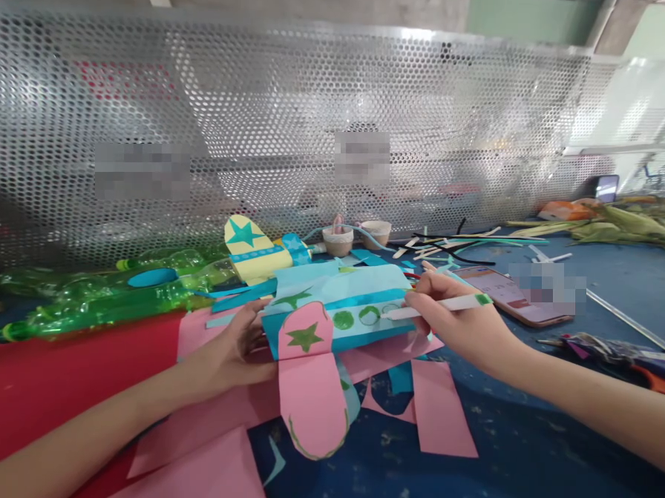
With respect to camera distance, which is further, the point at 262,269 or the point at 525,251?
the point at 525,251

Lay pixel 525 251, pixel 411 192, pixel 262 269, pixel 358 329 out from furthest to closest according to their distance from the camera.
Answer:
1. pixel 411 192
2. pixel 525 251
3. pixel 262 269
4. pixel 358 329

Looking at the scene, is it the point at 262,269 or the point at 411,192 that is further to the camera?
the point at 411,192

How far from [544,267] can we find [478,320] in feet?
1.023

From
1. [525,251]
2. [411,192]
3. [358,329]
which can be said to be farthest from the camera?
[411,192]

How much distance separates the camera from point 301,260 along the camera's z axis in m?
0.461

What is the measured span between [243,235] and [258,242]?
39mm

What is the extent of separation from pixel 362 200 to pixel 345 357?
71.1 centimetres

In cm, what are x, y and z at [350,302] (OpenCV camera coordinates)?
(2.1, 8.1, 26.0)

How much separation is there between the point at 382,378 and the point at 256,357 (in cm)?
14.1

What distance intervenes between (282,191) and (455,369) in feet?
3.434

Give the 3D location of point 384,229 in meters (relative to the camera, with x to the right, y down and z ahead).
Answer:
(0.118, -0.059, 0.520)

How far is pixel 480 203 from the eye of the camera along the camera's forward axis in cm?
66.2

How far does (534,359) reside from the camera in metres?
0.154

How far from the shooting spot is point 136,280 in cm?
36.8

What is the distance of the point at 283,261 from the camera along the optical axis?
0.448m

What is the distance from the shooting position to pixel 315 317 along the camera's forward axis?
8.12 inches

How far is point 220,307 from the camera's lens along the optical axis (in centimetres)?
36.3

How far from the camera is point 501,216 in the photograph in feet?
2.203

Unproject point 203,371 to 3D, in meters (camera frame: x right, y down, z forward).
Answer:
(-0.106, 0.136, 0.197)

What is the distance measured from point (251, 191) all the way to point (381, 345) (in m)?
1.102

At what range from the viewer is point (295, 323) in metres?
0.202

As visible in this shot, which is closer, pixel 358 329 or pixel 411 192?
pixel 358 329
